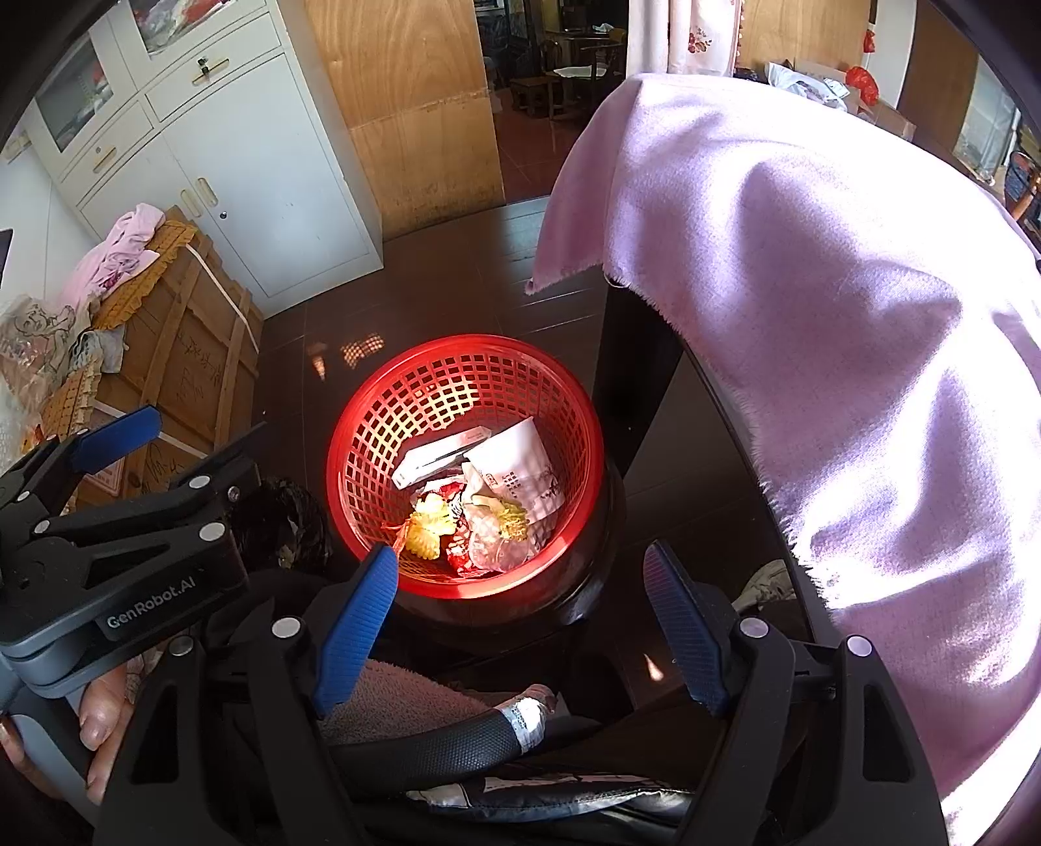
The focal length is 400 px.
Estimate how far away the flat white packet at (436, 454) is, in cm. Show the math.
Real size ≈ 10.9 cm
Edges: (392, 475), (491, 430)
Apparent size = √((491 − 392)² + (475 − 430)²) = 109 px
Depth = focal length × real size / apparent size = 400 × 10.9 / 109 = 40.0 cm
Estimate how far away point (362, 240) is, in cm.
110.7
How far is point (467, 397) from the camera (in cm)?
37.8
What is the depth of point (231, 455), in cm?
10.7
